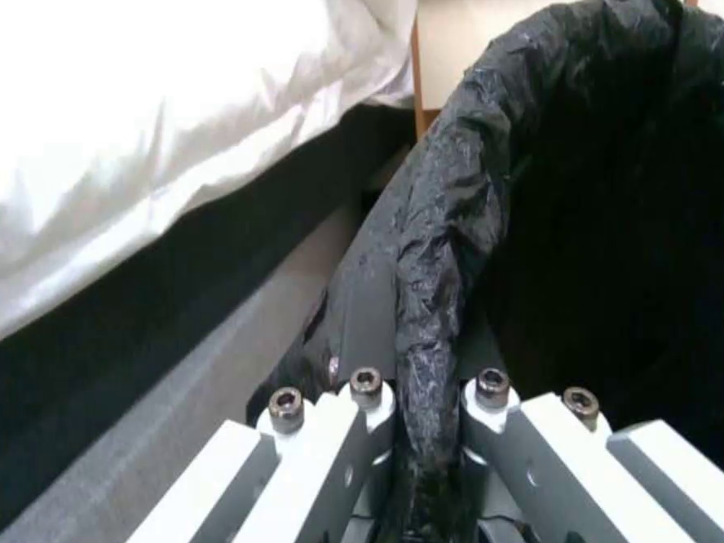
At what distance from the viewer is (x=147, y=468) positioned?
37.2 cm

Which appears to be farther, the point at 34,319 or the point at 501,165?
the point at 34,319

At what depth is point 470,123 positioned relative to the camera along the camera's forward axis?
0.405 feet

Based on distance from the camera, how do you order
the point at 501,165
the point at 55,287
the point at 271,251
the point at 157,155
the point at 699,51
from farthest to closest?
the point at 271,251 → the point at 157,155 → the point at 55,287 → the point at 699,51 → the point at 501,165

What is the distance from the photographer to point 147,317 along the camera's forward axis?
37.7 cm

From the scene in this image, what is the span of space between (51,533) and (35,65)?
0.254 m

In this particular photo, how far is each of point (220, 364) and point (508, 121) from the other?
412 millimetres

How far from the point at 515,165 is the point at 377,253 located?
6.0 centimetres

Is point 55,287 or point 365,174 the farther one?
point 365,174

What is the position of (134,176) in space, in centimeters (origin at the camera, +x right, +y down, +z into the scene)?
(-16.9, -5.3, 30.2)

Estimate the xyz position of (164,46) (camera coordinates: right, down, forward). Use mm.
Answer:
(-153, -130, 315)

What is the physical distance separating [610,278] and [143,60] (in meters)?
0.327

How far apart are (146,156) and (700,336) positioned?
36.2 centimetres

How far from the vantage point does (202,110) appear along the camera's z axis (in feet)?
1.141

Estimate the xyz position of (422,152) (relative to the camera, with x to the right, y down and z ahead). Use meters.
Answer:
(0.020, -0.029, 0.132)

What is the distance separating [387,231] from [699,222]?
0.502ft

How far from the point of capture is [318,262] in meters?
0.731

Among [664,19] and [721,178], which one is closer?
[664,19]

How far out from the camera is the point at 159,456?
0.385 meters

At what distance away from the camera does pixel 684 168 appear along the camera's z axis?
169 millimetres

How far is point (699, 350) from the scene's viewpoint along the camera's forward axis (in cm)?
19.4

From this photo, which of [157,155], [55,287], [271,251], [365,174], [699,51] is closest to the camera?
[699,51]

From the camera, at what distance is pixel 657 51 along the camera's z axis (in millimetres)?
145
